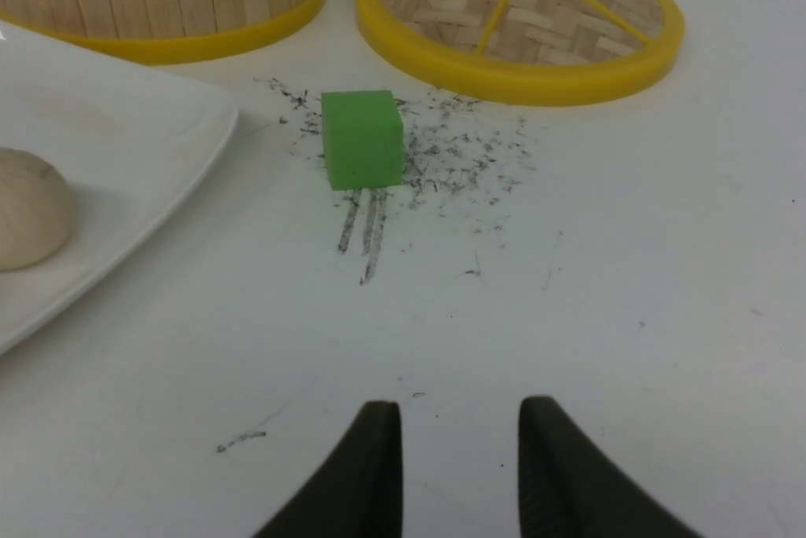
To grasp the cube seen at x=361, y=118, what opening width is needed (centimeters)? 3.7 centimeters
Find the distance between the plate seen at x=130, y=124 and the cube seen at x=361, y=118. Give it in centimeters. 12.3 centimeters
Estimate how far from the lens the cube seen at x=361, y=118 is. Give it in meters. 0.332 meters
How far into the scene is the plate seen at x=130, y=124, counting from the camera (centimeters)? 36.2 centimeters
